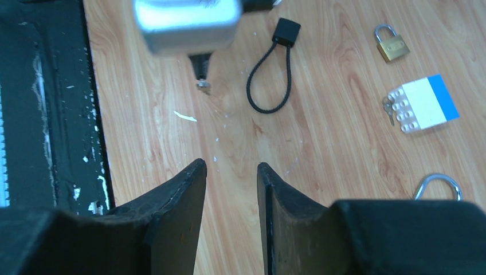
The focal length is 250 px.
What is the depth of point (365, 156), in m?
0.339
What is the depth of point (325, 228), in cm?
3.9
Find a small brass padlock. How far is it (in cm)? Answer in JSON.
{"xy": [392, 47], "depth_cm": 35.8}
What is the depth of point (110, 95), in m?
0.339
